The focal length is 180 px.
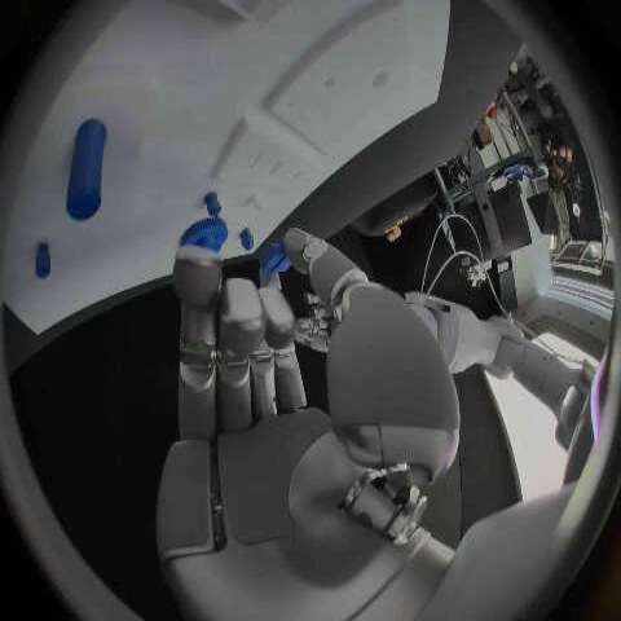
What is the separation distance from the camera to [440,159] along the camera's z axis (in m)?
0.35

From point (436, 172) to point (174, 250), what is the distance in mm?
1259

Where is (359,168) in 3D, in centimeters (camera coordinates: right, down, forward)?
(9.5, -20.0, 26.2)

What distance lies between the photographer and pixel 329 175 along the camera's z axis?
0.749ft

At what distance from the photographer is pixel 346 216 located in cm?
51.0

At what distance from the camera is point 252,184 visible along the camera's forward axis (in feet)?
0.54

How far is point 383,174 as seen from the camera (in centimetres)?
32.3

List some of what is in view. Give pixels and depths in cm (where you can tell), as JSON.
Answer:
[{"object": "gear", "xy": [199, 233], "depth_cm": 17.0}, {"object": "blue cylinder", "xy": [87, 170]}]

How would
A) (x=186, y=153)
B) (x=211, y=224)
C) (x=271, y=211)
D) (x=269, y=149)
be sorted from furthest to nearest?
(x=271, y=211), (x=211, y=224), (x=269, y=149), (x=186, y=153)

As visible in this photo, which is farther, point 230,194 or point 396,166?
point 396,166

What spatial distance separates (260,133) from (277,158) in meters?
0.04

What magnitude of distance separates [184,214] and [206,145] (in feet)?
0.24

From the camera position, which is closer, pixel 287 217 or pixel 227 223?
pixel 227 223

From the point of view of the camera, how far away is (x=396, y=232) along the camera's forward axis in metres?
1.80

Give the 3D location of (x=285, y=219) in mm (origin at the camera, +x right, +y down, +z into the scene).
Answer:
(-37, -137, 311)

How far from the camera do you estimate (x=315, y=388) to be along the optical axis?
1.08 m

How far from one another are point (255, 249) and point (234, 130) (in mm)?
265

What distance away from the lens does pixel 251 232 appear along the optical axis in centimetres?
27.3
